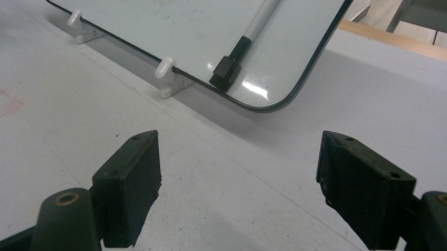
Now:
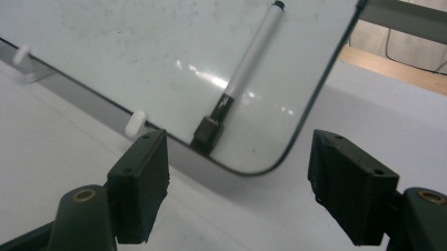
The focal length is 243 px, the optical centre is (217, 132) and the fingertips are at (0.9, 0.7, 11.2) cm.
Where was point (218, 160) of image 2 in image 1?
[233, 97]
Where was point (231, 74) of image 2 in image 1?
[250, 20]
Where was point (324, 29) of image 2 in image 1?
out of view
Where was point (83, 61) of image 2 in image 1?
[124, 20]
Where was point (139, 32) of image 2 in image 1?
out of view
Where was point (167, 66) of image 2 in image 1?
[195, 19]
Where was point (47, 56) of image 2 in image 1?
[94, 18]
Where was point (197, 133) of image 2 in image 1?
[216, 70]
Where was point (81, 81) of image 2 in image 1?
[120, 36]
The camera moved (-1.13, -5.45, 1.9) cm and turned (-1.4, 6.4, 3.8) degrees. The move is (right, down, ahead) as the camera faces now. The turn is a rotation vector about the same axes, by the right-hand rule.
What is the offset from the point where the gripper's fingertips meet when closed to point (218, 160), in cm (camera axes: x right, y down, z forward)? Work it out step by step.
Same point in image 1: (233, 97)
Lens distortion: small
With the camera's turn undone = (233, 97) rotated by (1.4, -6.4, -3.8) degrees = (203, 91)
Parallax in y = 91 − 160 = -69 px
Pixels from centre = 91 − 132 = -41 px
Depth = (focal length × move down − pixels from centre × move ahead) ÷ parallax = (243 × (-5.45) − (-41) × 1.9) ÷ (-69) = (-1324.35 − (-77.9)) ÷ (-69) = -1246.45 ÷ (-69) = 18.1 cm
Right of the camera = (x − centre x) × depth ÷ focal length = (218 − 217) × 18.1 ÷ 243 = 0.1 cm
Down from the camera = (y − centre y) × depth ÷ focal length = (160 − 132) × 18.1 ÷ 243 = 2.1 cm
From the fingertips = (right, down, depth) − fingertips = (0.1, 2.1, 18.1) − (0.9, 0.7, 11.2) = (-0.8, 1.4, 6.9) cm
Would closing now pinch that exact spot? no
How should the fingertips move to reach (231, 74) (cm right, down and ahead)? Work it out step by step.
Same point in image 1: (250, 20)
Lens distortion: small
With the camera's turn undone = (250, 20) rotated by (1.4, -6.4, -3.8) degrees = (215, 12)
Parallax in y = 12 − 74 = -62 px
Pixels from centre = 12 − 132 = -120 px
Depth = (focal length × move down − pixels from centre × move ahead) ÷ parallax = (243 × (-5.45) − (-120) × 1.9) ÷ (-62) = (-1324.35 − (-228)) ÷ (-62) = -1096.35 ÷ (-62) = 17.7 cm
Right of the camera = (x − centre x) × depth ÷ focal length = (231 − 217) × 17.7 ÷ 243 = 1.0 cm
Down from the camera = (y − centre y) × depth ÷ focal length = (74 − 132) × 17.7 ÷ 243 = -4.2 cm
From the fingertips = (right, down, depth) − fingertips = (1.0, -4.2, 17.7) − (0.9, 0.7, 11.2) = (0.1, -4.9, 6.5) cm
Would closing now pinch that exact spot? no
